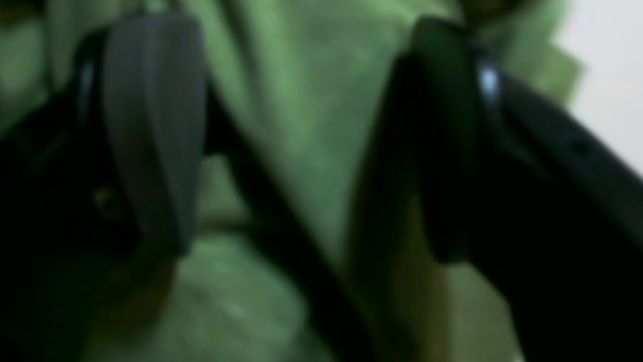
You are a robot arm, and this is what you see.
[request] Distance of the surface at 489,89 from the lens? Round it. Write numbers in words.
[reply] Eight centimetres
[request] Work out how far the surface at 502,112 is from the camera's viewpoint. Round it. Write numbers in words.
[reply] Eight centimetres
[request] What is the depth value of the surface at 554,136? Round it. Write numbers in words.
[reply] Eight centimetres
